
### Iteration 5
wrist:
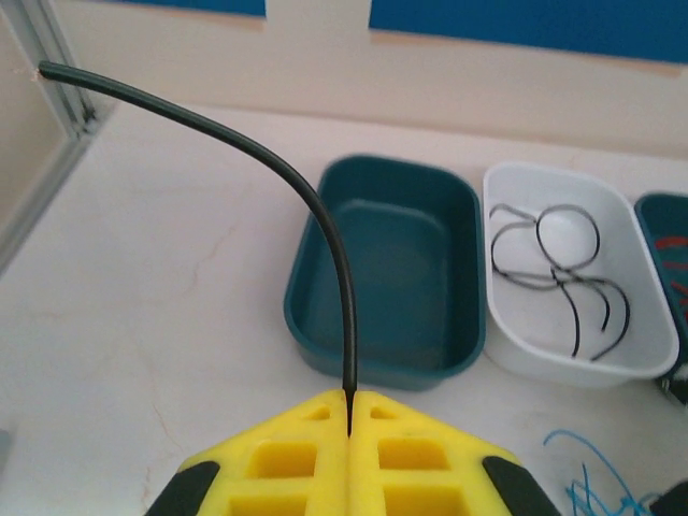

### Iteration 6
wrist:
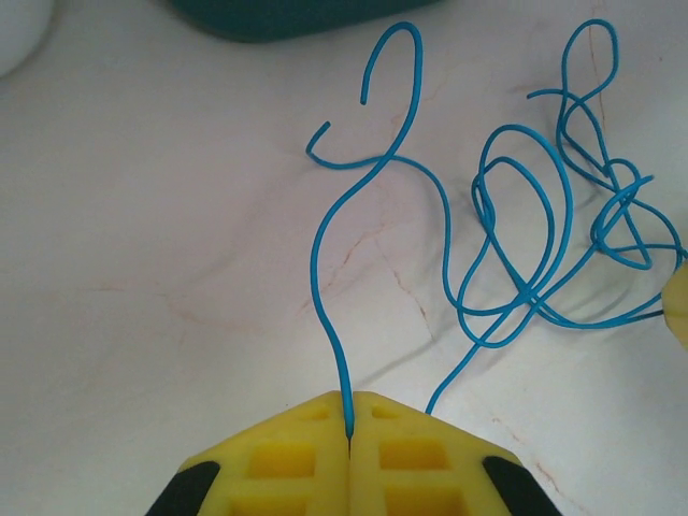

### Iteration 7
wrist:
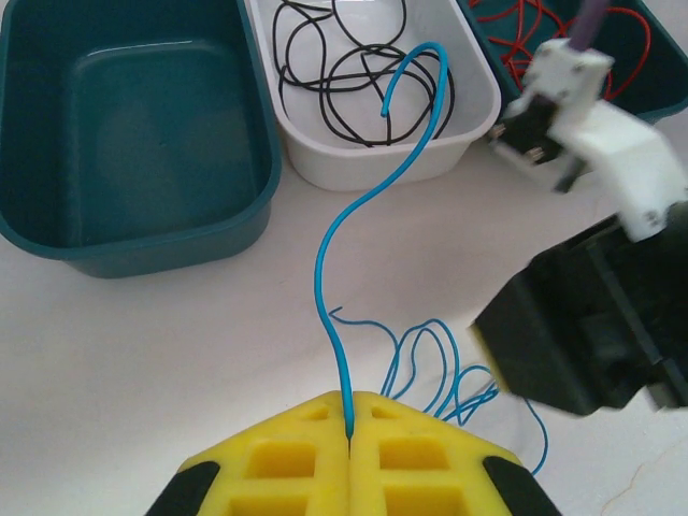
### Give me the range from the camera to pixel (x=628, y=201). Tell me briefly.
The camera sees pixel (x=628, y=201) at a depth of 5.5 inches.

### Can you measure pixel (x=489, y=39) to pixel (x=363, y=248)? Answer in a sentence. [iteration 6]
The direct distance between pixel (x=489, y=39) and pixel (x=363, y=248) works out to 4.5 inches.

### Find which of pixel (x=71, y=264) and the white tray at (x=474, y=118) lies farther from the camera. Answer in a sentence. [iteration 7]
Checking pixel (x=71, y=264) against the white tray at (x=474, y=118), the farther from the camera turns out to be the white tray at (x=474, y=118).

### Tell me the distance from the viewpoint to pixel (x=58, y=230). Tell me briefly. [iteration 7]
Pixel (x=58, y=230) appears at a camera distance of 10.9 inches.

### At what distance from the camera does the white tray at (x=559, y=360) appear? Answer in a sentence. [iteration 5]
The depth at the white tray at (x=559, y=360) is 13.0 inches.

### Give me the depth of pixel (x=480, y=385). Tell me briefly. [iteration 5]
The camera sees pixel (x=480, y=385) at a depth of 14.9 inches.

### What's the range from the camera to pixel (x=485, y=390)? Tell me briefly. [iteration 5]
The distance between the lens and pixel (x=485, y=390) is 14.8 inches.

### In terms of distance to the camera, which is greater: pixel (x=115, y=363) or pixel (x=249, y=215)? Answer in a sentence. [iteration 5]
Between pixel (x=115, y=363) and pixel (x=249, y=215), the more distant from the lens is pixel (x=249, y=215).

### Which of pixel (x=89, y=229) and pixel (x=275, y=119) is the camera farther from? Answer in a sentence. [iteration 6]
When pixel (x=89, y=229) and pixel (x=275, y=119) are compared by camera distance, the farther is pixel (x=275, y=119).

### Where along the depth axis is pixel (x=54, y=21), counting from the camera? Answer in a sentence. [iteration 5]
Relative to the camera, pixel (x=54, y=21) sits at a depth of 19.9 inches.

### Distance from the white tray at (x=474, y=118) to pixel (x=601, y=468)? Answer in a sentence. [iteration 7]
Pixel (x=601, y=468) and the white tray at (x=474, y=118) sit about 10.0 inches from each other.

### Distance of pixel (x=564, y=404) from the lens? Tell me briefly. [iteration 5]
The z-distance from the camera to pixel (x=564, y=404) is 14.7 inches.

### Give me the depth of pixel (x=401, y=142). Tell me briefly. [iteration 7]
Looking through the camera, pixel (x=401, y=142) is about 13.9 inches away.

